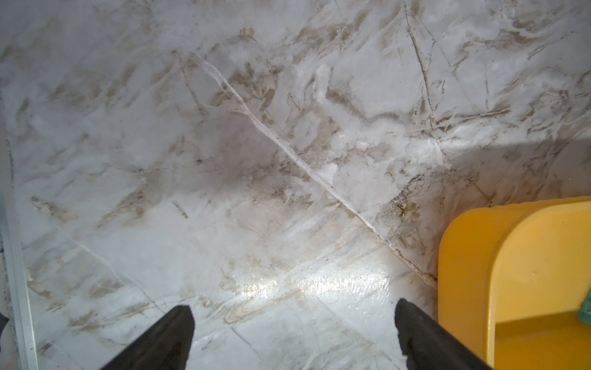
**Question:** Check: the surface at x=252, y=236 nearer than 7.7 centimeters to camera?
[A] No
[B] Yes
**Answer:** A

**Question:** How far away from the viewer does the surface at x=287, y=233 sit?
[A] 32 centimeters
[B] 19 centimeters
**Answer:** B

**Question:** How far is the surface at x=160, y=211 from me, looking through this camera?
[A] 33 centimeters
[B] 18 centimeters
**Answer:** B

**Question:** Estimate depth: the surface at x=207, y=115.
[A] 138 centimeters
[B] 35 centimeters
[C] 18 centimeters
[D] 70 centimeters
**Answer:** C

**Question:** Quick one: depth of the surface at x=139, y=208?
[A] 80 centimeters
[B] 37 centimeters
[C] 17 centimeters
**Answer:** C

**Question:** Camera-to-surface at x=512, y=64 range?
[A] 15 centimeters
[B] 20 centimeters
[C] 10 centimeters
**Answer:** B

